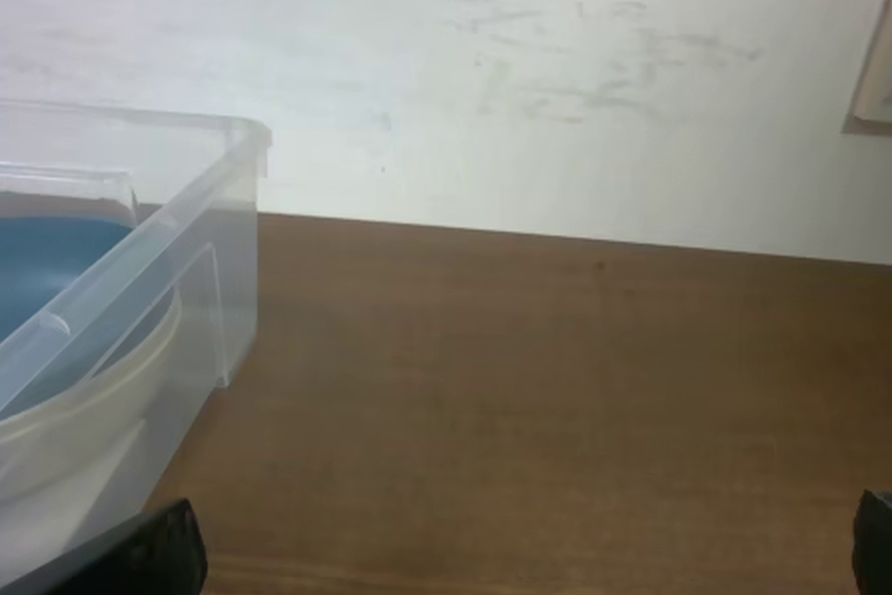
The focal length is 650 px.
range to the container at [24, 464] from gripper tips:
18.1 cm
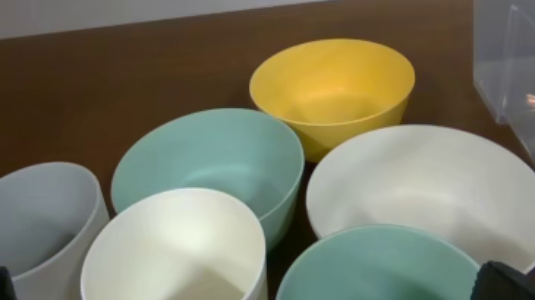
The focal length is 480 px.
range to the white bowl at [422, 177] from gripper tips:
22.7 cm
